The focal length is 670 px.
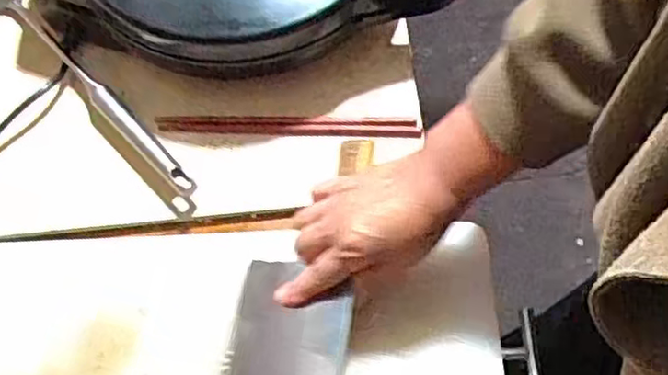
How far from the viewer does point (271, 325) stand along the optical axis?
543 mm

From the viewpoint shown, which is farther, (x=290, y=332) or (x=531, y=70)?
(x=290, y=332)

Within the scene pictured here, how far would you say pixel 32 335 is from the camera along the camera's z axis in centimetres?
54.6

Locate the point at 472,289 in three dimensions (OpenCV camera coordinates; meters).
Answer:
(0.110, 0.082, 0.536)

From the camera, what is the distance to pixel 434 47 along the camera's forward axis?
1.460 m

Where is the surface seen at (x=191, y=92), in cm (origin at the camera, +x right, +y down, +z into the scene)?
(-13.1, -8.8, 61.7)

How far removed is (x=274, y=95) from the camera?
0.610 metres

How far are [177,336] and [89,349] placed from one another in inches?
2.81

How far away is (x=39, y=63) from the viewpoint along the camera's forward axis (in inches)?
25.24

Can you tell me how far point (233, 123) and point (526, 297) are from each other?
0.945 meters

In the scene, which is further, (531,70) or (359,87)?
(359,87)

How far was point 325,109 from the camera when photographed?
0.616 meters

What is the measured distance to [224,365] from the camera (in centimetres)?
52.7

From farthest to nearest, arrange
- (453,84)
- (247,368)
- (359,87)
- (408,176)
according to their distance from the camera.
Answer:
(453,84) > (359,87) > (247,368) > (408,176)

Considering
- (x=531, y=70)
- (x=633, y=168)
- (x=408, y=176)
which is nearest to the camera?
(x=633, y=168)

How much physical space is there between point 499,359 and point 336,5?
309mm

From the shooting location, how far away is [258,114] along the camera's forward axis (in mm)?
615

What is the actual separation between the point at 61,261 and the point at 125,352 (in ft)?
0.329

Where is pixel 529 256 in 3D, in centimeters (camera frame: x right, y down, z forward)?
(39.3, 14.0, 134.9)

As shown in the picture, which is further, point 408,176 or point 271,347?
point 271,347

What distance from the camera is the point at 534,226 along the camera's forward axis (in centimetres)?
133.1

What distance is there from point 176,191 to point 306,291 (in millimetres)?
156

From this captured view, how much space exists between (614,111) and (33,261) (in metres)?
0.469
